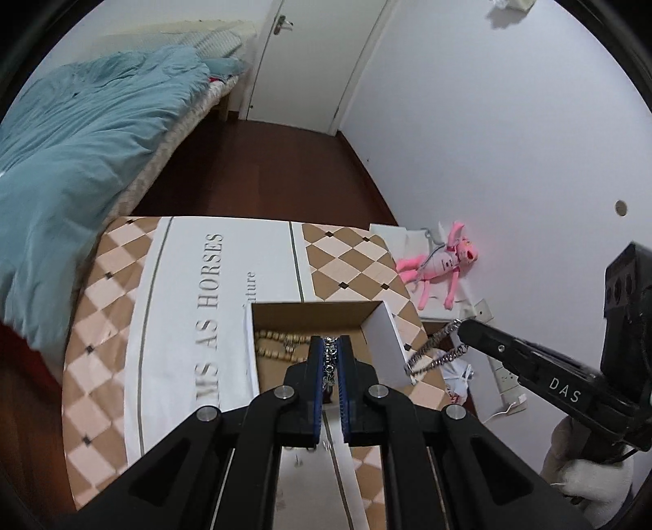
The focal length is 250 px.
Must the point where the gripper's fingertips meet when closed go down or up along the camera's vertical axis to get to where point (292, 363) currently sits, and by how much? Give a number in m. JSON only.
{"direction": "down", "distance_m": 0.073}

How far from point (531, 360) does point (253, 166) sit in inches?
62.02

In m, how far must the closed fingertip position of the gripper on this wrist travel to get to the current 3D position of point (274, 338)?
0.199

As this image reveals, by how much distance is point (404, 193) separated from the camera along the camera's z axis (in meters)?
1.262

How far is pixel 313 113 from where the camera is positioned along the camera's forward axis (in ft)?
6.319

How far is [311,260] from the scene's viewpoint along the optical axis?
16.89 inches

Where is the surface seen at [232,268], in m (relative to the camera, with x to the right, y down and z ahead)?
(-0.145, -0.013, 0.362)

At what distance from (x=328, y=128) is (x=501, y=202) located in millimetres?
1901

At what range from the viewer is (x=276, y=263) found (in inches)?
15.65

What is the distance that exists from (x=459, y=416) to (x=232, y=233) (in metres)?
0.418

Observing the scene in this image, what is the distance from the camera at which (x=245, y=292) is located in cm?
34.6

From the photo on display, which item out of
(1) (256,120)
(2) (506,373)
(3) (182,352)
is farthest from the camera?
(1) (256,120)

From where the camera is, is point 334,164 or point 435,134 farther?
point 334,164

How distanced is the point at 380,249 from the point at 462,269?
544 mm

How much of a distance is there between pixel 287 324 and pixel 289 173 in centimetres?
135.0

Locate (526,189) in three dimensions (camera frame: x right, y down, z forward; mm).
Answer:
(662, -293, 600)

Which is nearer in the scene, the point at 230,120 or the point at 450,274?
the point at 450,274

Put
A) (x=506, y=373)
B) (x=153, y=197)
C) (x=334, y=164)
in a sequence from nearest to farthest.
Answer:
(x=506, y=373)
(x=153, y=197)
(x=334, y=164)

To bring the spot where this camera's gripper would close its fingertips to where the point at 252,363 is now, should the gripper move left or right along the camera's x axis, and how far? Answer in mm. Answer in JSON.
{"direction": "left", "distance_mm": 72}

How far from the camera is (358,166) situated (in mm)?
1747

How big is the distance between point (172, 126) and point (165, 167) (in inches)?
29.52

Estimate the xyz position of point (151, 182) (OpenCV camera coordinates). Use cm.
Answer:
(-44.7, -24.2, 48.7)

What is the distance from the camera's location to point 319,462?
0.235m

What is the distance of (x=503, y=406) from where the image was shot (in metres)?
0.633

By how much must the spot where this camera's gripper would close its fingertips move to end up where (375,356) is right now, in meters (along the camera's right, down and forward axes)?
(0.068, 0.077, 0.205)

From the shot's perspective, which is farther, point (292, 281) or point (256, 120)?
point (256, 120)

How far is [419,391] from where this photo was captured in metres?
0.333
